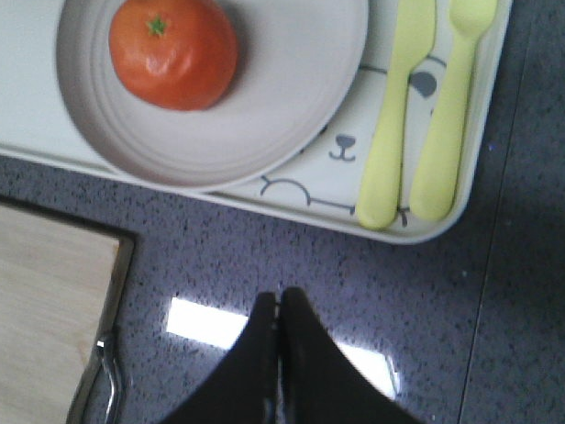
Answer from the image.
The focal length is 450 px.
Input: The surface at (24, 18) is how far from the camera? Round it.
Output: Depth: 13 in.
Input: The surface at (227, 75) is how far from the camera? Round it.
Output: Depth: 10 in.
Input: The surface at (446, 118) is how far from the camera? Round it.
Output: Depth: 10 in.
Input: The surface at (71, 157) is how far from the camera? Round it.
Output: Depth: 12 in.
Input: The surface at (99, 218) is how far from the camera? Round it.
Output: Depth: 12 in.
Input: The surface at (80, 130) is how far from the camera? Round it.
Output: Depth: 11 in.
